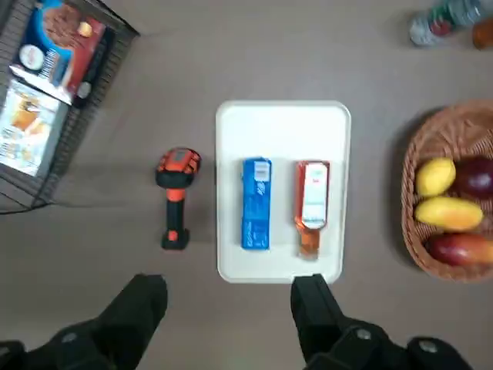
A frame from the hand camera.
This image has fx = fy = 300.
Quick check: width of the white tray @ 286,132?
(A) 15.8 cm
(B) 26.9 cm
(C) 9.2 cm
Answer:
(B)
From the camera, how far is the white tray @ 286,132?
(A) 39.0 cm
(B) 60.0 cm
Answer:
(B)
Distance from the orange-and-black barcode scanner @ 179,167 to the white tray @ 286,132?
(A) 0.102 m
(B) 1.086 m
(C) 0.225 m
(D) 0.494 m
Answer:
(C)
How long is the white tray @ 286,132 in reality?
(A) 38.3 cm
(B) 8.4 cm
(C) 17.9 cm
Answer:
(A)
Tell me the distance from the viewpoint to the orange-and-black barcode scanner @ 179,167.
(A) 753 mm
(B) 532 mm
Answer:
(B)
